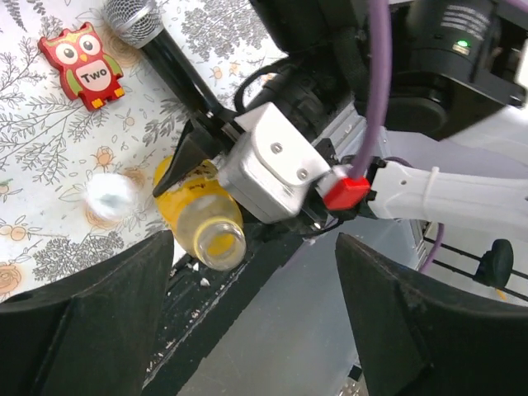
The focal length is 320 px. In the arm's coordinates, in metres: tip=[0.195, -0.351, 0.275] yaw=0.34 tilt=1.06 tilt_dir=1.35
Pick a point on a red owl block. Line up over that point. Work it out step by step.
Red owl block: at (91, 73)
Going straight down, the gripper lands at: (194, 228)
Offset right in the image ≈ -0.005 m
Offset up in the image ≈ 0.129 m
Image right, in the arm's axes = (cos(yaw), sin(yaw)) = (cos(0.34), sin(0.34)) = (0.943, 0.333)
Image up, in the arm's axes = (-sin(yaw), cos(yaw)) = (-0.333, 0.943)
Move = offset right × image right + offset up × image up = -0.005 × (0.943, 0.333) + 0.129 × (-0.333, 0.943) = (-0.048, 0.120) m
Target = tip + move = (0.195, -0.351) + (-0.048, 0.120) = (0.147, -0.231) m
Distance to move = √((-0.048)² + 0.120²) = 0.129 m
Lined up to begin with (within 0.02 m)? 0.129 ≥ 0.02, so no
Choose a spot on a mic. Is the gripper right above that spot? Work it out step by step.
Mic: at (134, 20)
Going straight down, the gripper lands at: (194, 228)
Offset right in the image ≈ 0.024 m, after correcting for the viewing angle (in raw pixels, the point is left of the landing spot)
Offset up in the image ≈ 0.177 m
Image right, in the arm's axes = (cos(yaw), sin(yaw)) = (cos(0.34), sin(0.34)) = (0.943, 0.333)
Image up, in the arm's axes = (-sin(yaw), cos(yaw)) = (-0.333, 0.943)
Move = offset right × image right + offset up × image up = 0.024 × (0.943, 0.333) + 0.177 × (-0.333, 0.943) = (-0.036, 0.175) m
Target = tip + move = (0.195, -0.351) + (-0.036, 0.175) = (0.159, -0.176) m
Distance to move = √((-0.036)² + 0.175²) = 0.179 m
Lined up (within 0.02 m)? 0.179 ≥ 0.02, so no
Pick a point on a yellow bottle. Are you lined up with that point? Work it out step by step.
Yellow bottle: at (202, 214)
Going straight down, the gripper lands at: (194, 228)
Offset right in the image ≈ 0.013 m
Offset up in the image ≈ 0.007 m
Image right, in the arm's axes = (cos(yaw), sin(yaw)) = (cos(0.34), sin(0.34)) = (0.943, 0.333)
Image up, in the arm's axes = (-sin(yaw), cos(yaw)) = (-0.333, 0.943)
Move = offset right × image right + offset up × image up = 0.013 × (0.943, 0.333) + 0.007 × (-0.333, 0.943) = (0.010, 0.011) m
Target = tip + move = (0.195, -0.351) + (0.010, 0.011) = (0.205, -0.340) m
Distance to move = √(0.010² + 0.011²) = 0.015 m
Lined up (within 0.02 m)? 0.015 < 0.02, so yes
